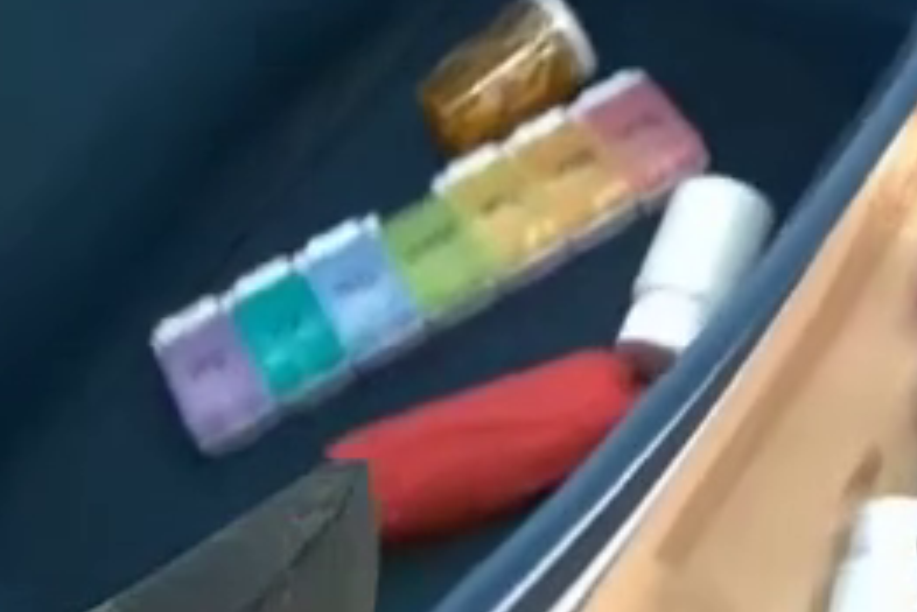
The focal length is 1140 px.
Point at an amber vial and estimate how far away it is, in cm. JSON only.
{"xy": [505, 64], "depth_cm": 46.2}
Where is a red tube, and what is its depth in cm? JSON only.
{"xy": [484, 435], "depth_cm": 39.1}
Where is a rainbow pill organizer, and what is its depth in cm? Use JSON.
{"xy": [435, 253], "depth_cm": 43.9}
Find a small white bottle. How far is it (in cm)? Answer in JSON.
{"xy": [694, 257], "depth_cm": 41.1}
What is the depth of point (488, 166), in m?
0.46
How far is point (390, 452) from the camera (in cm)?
39.4
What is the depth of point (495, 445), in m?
0.39
